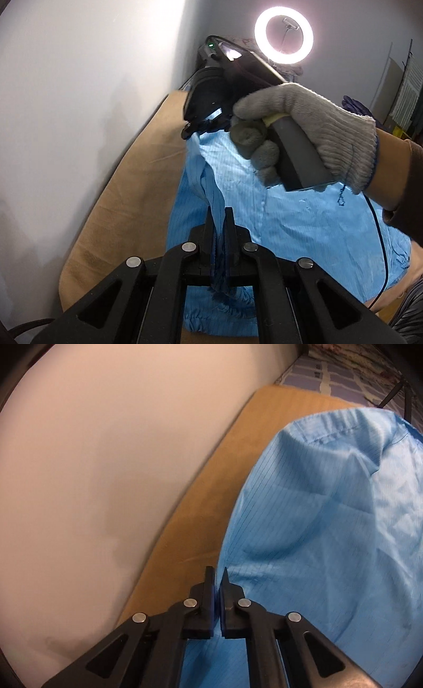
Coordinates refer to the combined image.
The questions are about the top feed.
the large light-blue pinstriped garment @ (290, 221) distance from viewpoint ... 28.0cm
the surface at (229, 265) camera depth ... 6.9cm
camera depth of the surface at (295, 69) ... 106.4cm
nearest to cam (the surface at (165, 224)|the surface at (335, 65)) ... The surface at (165, 224)
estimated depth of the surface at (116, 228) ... 21.8cm
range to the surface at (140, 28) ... 27.1cm
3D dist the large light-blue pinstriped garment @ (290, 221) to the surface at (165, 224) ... 20.7cm
